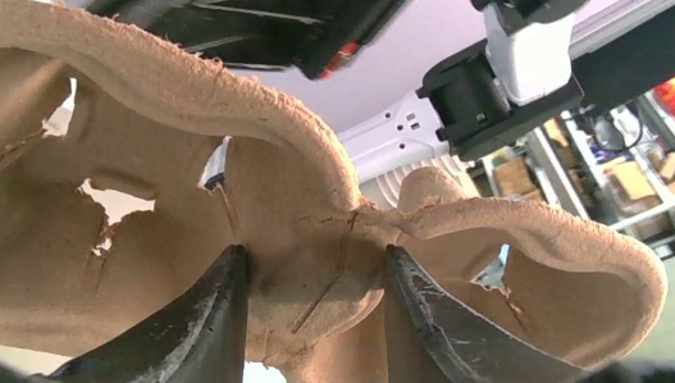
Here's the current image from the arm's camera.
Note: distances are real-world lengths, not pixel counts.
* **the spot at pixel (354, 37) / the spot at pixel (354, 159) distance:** 14 inches
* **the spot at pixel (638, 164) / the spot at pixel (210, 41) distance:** 184 inches
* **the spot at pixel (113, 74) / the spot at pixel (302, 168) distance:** 2 inches
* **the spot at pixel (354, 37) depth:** 8 inches
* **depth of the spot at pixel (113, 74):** 4 inches
